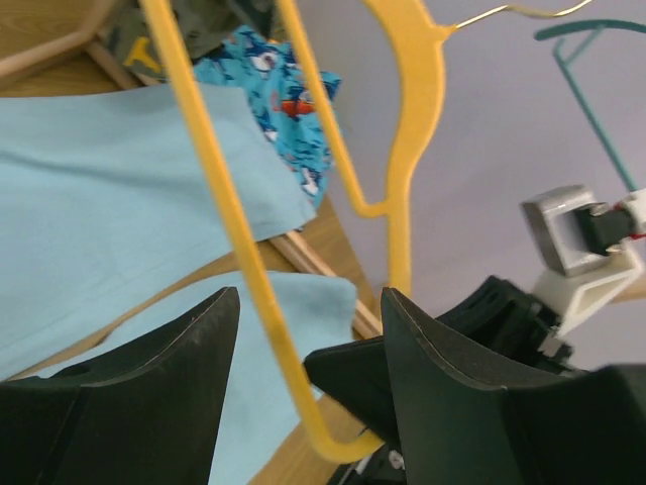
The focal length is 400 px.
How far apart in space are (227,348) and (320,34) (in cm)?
69.7

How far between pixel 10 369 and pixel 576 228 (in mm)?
401

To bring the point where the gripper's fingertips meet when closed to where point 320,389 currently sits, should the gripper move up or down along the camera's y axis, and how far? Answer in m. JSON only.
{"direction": "down", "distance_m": 0.061}

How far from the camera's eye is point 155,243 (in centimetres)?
44.3

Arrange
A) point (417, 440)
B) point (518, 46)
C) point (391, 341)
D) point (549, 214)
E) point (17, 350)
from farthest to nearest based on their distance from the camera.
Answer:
point (518, 46), point (17, 350), point (549, 214), point (391, 341), point (417, 440)

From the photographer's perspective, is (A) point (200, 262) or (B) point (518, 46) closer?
(A) point (200, 262)

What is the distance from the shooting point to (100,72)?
1.517ft

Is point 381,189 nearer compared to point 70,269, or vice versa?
point 70,269

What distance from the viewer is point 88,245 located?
1.270 ft

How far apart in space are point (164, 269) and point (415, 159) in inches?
13.30

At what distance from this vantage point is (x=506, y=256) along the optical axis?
2.234ft

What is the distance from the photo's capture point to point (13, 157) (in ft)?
1.167

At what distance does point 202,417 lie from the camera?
0.106 metres

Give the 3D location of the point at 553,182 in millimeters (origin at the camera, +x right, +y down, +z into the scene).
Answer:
(356, -102, 613)

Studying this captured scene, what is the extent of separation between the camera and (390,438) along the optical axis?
0.687 ft

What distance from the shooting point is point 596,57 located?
1.763ft

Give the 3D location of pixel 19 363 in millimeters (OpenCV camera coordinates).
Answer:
(-246, 93, 314)

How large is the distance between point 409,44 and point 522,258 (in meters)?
0.572

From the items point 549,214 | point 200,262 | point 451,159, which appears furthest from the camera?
point 451,159

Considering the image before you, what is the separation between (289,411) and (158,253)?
259 mm

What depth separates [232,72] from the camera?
0.568 meters

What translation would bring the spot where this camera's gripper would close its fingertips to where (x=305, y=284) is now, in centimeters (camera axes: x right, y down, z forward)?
(-2.2, 3.3, 40.4)

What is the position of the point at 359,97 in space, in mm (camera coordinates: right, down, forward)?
(61, -266, 702)

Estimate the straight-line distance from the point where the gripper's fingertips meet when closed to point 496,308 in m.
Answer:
0.093

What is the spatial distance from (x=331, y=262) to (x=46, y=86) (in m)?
0.457

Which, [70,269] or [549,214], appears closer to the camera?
[549,214]

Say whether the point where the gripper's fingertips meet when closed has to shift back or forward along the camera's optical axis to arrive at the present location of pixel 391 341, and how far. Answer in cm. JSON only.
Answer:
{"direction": "back", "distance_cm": 2.0}
